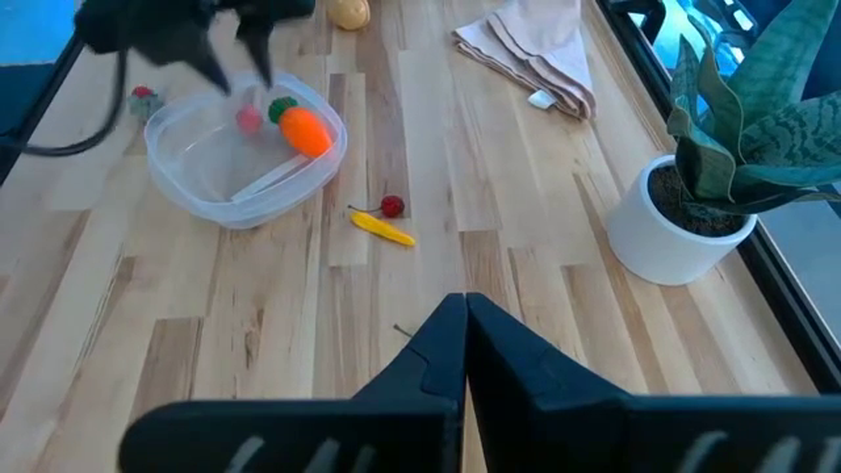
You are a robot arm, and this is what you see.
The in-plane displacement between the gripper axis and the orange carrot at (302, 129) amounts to 5.2 in to the left and 0.3 in up.
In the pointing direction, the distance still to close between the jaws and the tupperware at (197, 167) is 13.1 in.
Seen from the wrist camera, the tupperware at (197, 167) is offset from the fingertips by 9.6 in to the left.
